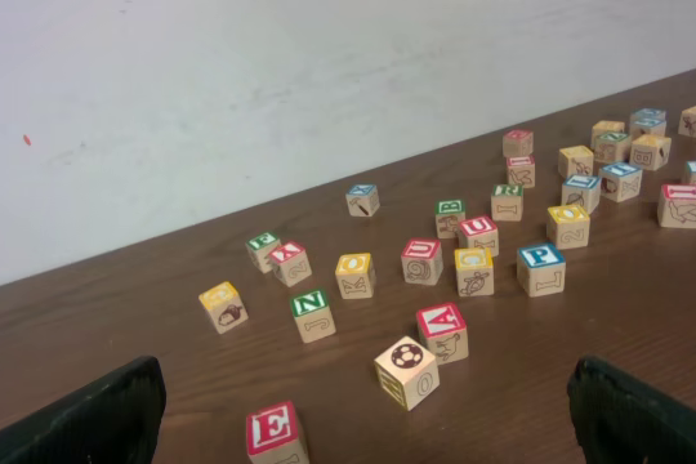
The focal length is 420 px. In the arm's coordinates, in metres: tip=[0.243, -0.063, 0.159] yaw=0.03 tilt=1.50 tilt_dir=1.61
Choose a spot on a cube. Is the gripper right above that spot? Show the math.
Cube: at (406, 361)
Where the gripper would land: below the image
Error right in the image ≈ 0.005 m
Error up in the image ≈ 0.131 m
Image right, in the arm's axes = (cos(yaw), sin(yaw)) = (cos(0.03), sin(0.03)) = (1.000, 0.030)
Image up, in the arm's axes = (-sin(yaw), cos(yaw)) = (-0.030, 1.000)
Move = error right · image right + error up · image up = 0.005 · (1.000, 0.030) + 0.131 · (-0.030, 1.000) = (0.001, 0.131) m
New position = tip + move = (0.243, -0.063) + (0.001, 0.131) = (0.244, 0.068) m
Length of the move = √(0.001² + 0.131²) = 0.131 m
Lined up (within 0.02 m)? 0.131 ≥ 0.02, so no
